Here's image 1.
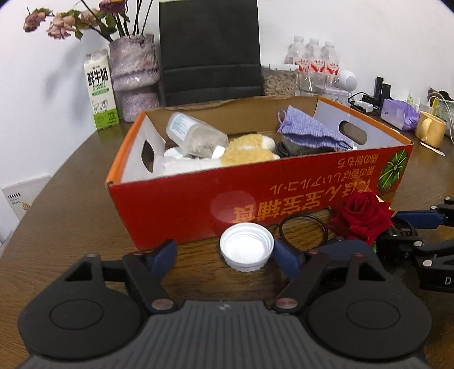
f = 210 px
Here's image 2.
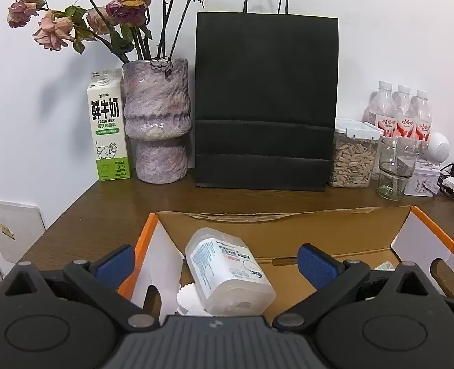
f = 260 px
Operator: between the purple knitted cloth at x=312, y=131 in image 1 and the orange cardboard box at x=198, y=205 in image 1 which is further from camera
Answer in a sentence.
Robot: Depth comparison of the purple knitted cloth at x=312, y=131 in image 1 and the orange cardboard box at x=198, y=205 in image 1: the farther is the purple knitted cloth.
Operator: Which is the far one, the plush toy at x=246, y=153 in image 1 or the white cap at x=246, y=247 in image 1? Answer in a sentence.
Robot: Of the pair the plush toy at x=246, y=153 in image 1 and the white cap at x=246, y=247 in image 1, the one farther out is the plush toy.
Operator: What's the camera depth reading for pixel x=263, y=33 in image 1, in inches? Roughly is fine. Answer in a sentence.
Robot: The camera's distance to pixel x=263, y=33 in image 1 comes out to 21 in.
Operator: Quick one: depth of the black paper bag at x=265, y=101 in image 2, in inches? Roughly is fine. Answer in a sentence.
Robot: From where the picture was taken, the black paper bag at x=265, y=101 in image 2 is about 17 in away.
